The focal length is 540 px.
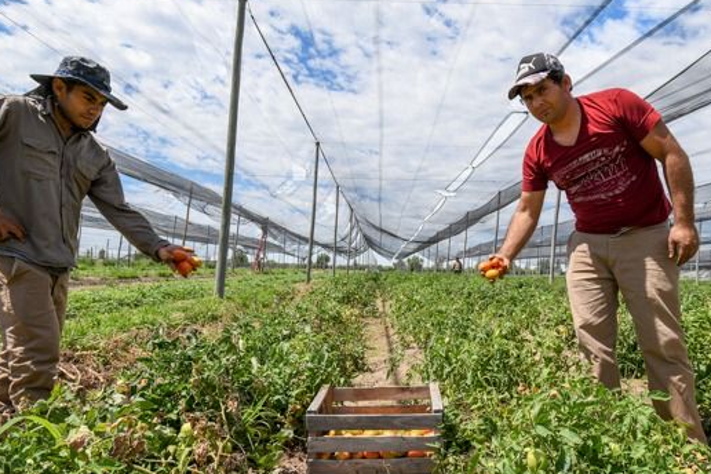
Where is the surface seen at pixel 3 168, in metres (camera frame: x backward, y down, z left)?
(-2.71, -0.32, 1.69)

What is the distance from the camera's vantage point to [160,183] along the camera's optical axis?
22.3m

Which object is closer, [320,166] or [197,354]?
[197,354]

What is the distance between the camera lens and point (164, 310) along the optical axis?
7724mm

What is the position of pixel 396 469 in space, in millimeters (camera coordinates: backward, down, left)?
(-2797, 1223, -217)

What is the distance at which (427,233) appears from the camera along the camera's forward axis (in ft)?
136

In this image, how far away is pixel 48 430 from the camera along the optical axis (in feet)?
6.13

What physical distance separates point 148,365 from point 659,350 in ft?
8.90

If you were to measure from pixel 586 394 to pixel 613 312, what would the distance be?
1091 mm

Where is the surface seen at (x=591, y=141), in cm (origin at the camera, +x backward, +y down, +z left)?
(-275, -49, -122)

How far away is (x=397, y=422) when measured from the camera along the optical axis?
112 inches

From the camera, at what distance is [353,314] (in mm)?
9673

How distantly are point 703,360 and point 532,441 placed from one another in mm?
2539

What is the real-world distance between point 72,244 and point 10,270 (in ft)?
1.23

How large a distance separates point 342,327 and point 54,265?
523cm

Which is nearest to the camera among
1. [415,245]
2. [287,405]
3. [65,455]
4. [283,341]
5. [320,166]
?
[65,455]

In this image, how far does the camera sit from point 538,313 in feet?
24.3

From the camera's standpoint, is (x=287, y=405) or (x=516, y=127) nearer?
(x=287, y=405)

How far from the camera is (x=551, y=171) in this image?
120 inches

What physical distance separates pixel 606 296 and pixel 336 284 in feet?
40.9

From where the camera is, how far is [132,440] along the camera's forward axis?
7.01ft

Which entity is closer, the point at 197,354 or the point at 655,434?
the point at 655,434

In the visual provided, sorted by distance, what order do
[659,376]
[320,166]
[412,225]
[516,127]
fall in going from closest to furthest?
[659,376] → [516,127] → [320,166] → [412,225]
